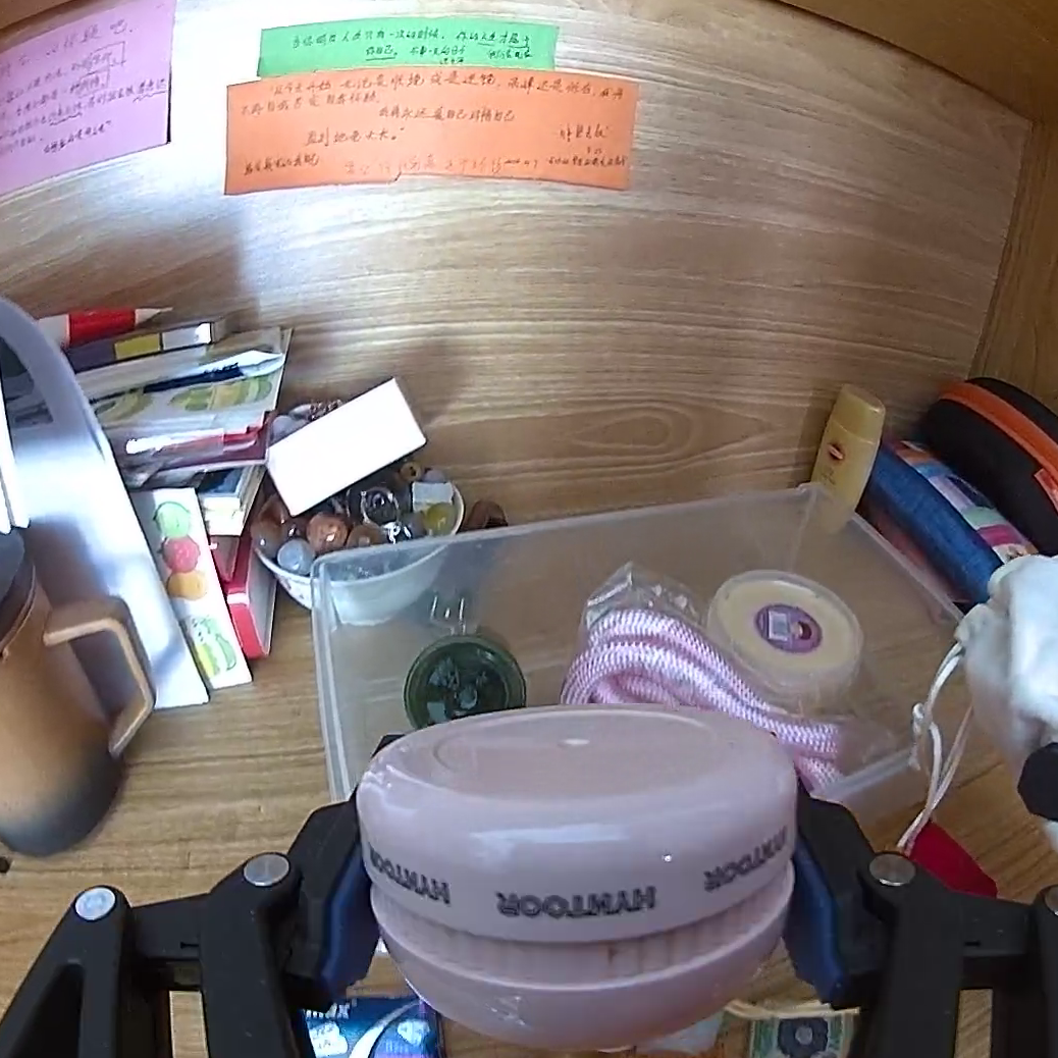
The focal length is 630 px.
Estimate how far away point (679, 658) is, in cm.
21.5
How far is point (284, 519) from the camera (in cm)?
26.9
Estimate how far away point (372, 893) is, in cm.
7.4
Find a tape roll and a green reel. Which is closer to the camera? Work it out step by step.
Tape roll: pixel (782, 633), depth ≈ 23.8 cm
Green reel: pixel (466, 684), depth ≈ 19.9 cm
Depths: 19.9 < 23.8
Answer: green reel
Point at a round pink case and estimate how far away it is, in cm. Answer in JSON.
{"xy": [578, 847], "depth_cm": 5.7}
